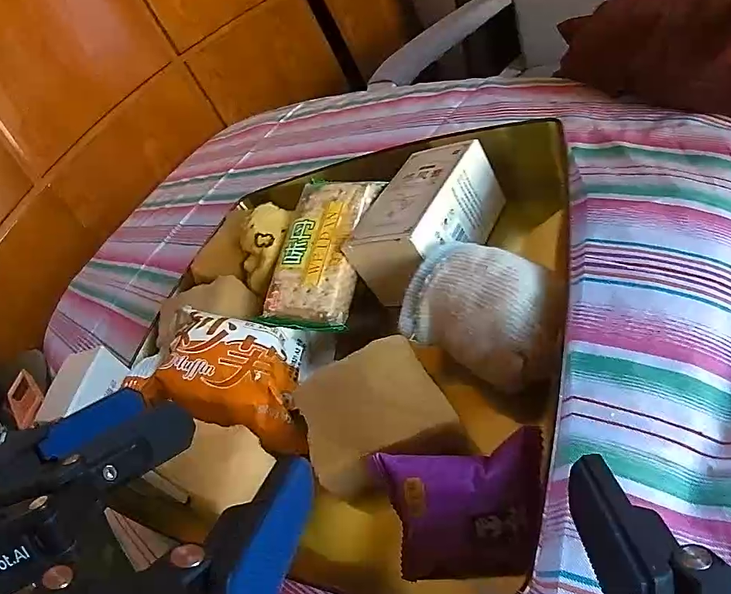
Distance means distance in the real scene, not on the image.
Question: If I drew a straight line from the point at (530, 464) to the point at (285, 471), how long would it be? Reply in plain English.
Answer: The point at (530, 464) and the point at (285, 471) are 8.5 centimeters apart.

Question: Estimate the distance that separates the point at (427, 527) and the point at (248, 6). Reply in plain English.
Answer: Measured in 3D, the distance from the point at (427, 527) to the point at (248, 6) is 115.0 centimeters.

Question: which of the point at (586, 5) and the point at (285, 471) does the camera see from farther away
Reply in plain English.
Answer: When the point at (586, 5) and the point at (285, 471) are compared by camera distance, the farther is the point at (586, 5).

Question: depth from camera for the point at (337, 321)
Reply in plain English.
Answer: The point at (337, 321) sits 25.8 centimeters from the camera.

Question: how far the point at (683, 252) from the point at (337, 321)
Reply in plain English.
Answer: A string stretched from the point at (683, 252) to the point at (337, 321) would measure 19.4 centimeters.

